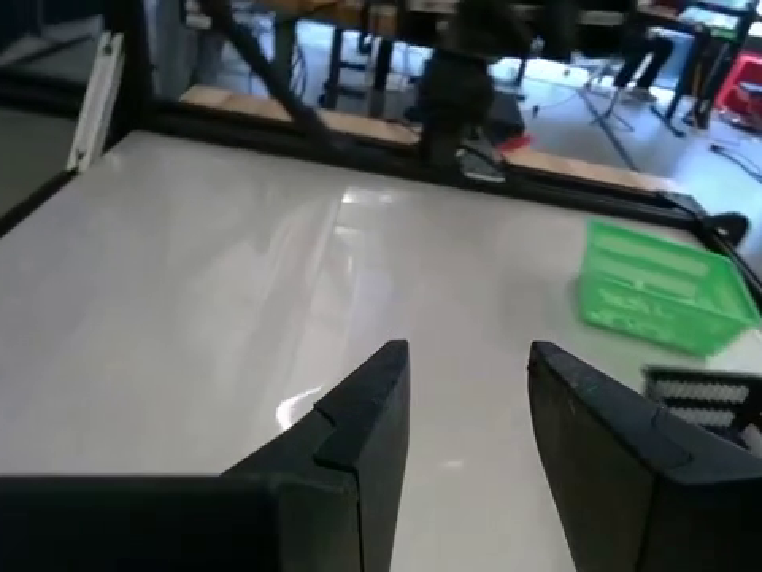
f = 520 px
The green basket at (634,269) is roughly 15.4 cm across.
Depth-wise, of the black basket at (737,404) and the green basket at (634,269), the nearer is the black basket.
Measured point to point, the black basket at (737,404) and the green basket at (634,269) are 18.7 cm apart.
